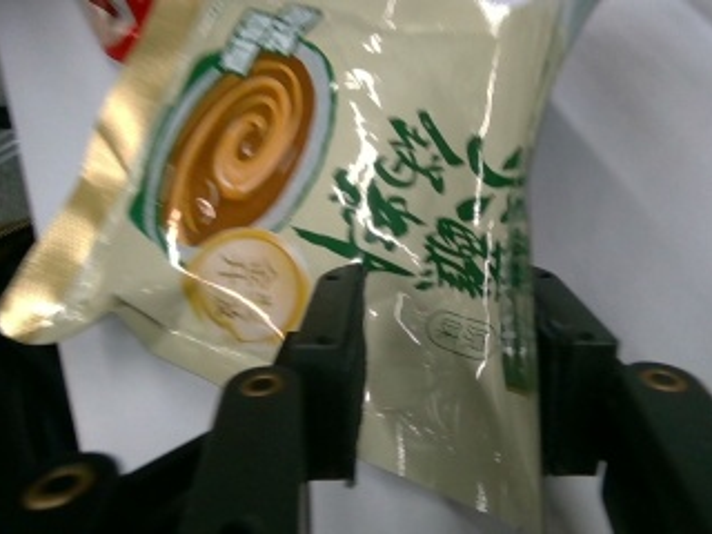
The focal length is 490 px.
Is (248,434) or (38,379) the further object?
(38,379)

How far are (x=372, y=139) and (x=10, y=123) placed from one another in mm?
1333

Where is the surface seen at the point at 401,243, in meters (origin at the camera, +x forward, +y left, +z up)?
(0.116, -0.011, 0.006)

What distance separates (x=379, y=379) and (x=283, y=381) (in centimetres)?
2.7

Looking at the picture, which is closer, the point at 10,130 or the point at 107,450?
the point at 107,450

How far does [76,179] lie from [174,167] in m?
0.06

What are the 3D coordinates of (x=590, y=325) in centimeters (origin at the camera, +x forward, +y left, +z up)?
(7.0, -3.5, -0.9)

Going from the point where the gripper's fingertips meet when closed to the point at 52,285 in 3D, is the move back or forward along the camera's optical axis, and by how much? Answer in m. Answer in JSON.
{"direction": "forward", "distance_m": 0.020}

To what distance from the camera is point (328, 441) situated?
0.239 ft

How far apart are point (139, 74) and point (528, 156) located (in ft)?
0.39

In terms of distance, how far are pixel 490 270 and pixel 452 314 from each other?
1.3cm

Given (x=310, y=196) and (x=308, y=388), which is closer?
(x=308, y=388)

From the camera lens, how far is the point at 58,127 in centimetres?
17.7

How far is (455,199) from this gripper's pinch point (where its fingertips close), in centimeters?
2.5

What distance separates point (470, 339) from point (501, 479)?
0.03m

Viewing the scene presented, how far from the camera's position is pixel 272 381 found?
0.07 m

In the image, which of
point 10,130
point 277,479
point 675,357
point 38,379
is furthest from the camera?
point 10,130

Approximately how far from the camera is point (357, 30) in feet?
0.46

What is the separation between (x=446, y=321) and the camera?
0.352 feet

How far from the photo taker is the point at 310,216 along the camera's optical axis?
0.12 m

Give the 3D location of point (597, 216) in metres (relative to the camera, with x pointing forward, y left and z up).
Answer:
(0.112, -0.058, 0.012)

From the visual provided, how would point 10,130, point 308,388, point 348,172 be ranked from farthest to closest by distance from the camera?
point 10,130
point 348,172
point 308,388

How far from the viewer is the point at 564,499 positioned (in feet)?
0.29

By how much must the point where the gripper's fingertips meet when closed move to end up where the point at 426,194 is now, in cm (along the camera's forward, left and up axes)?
(0.7, 0.0, 2.4)

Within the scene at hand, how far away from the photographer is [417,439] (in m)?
0.10

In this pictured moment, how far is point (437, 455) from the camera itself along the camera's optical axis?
10.2 centimetres

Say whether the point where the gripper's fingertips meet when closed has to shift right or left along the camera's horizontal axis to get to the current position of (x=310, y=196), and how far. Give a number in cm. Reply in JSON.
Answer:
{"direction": "left", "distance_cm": 2.8}
